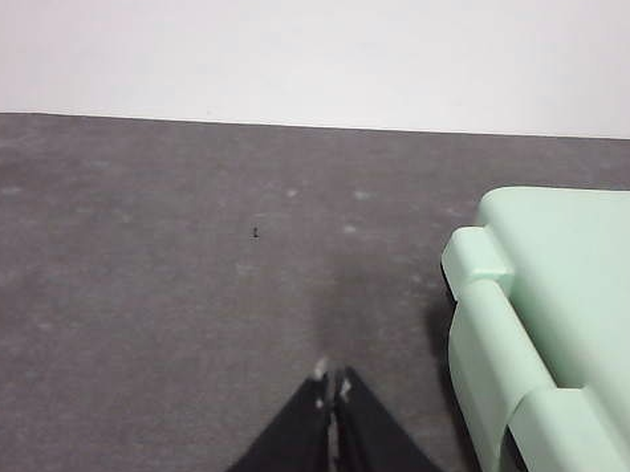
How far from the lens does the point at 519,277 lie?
10.78 inches

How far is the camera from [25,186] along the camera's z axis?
51.6cm

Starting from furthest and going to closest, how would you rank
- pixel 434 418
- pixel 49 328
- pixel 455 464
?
pixel 49 328, pixel 434 418, pixel 455 464

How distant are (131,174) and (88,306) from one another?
210 millimetres

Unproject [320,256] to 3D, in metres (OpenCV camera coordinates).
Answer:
(0.004, 0.015, 0.439)

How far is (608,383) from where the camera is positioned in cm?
20.3

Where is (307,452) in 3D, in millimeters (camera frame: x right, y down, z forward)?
(-1, 31, 86)

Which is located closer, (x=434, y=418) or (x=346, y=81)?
(x=434, y=418)

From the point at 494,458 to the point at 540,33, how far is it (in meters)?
0.570

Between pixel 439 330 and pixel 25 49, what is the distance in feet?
1.798

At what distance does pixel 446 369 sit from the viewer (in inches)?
13.16

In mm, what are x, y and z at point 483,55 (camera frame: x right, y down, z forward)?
(191, -205, 682)

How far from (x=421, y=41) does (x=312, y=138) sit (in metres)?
0.163

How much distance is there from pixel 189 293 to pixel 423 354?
0.500 feet

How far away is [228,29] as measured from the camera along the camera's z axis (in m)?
0.658

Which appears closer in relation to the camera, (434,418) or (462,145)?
(434,418)

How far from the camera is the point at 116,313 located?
36.4 cm

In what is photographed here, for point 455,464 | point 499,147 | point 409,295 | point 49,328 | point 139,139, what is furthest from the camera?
point 499,147

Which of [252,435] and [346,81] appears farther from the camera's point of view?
[346,81]

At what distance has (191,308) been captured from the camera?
0.372 m

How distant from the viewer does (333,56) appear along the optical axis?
0.675 meters

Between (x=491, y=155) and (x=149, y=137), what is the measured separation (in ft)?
1.201

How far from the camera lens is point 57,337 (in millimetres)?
342
